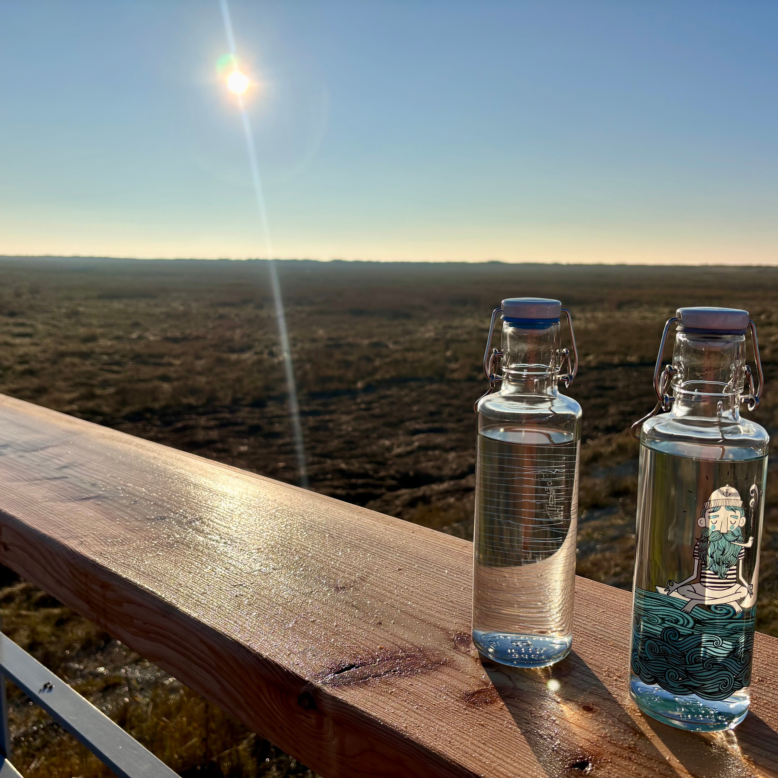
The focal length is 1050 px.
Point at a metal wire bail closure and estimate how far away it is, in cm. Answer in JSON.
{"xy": [670, 372], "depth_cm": 62.1}
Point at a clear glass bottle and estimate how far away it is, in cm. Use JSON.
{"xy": [699, 529], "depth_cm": 57.4}
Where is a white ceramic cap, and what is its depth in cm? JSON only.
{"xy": [713, 319], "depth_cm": 56.7}
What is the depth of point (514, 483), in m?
0.66
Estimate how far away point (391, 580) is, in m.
0.76
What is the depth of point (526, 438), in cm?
66.4
